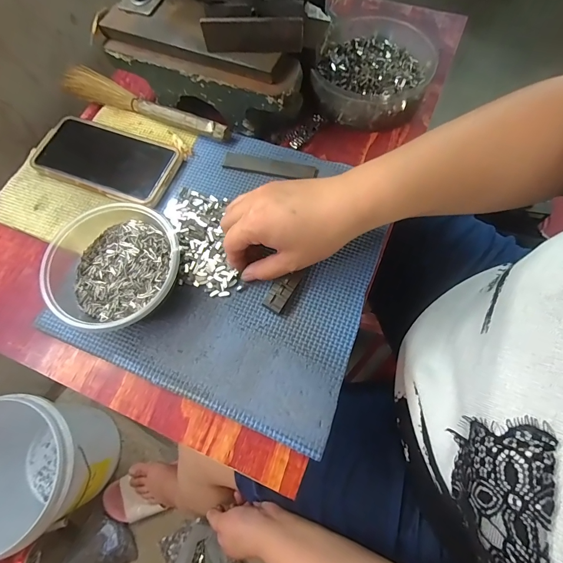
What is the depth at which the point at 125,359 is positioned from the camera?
11.92 inches

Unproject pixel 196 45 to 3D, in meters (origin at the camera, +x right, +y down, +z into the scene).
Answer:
(-0.082, -0.228, 0.332)

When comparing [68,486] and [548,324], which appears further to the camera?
[68,486]

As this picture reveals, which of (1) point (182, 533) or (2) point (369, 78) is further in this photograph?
(1) point (182, 533)

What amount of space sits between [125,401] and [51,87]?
19.27 inches

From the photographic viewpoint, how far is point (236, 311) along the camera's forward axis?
0.313 meters

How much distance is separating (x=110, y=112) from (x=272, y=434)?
0.406m

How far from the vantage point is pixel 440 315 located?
38.9 cm

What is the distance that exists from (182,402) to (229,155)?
0.843 ft

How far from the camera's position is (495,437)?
18.8cm

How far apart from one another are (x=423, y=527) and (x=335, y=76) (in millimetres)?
498

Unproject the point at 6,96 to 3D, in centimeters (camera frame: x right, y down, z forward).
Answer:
(-38.4, -25.8, 47.9)

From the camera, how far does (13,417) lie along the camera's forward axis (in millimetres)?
891

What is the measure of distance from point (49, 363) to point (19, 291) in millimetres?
87

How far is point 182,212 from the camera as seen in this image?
1.139ft

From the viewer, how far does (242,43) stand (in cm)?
31.8

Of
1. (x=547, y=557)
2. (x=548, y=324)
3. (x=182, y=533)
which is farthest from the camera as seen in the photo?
(x=182, y=533)

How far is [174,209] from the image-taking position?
352mm

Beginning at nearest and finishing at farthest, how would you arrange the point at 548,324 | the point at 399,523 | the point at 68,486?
the point at 548,324 → the point at 399,523 → the point at 68,486

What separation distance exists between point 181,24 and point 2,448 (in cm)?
102.6

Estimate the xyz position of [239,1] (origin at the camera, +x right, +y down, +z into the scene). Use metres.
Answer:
(-0.038, -0.255, 0.312)

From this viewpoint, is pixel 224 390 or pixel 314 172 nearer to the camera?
pixel 224 390

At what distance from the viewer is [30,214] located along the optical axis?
36.7 centimetres
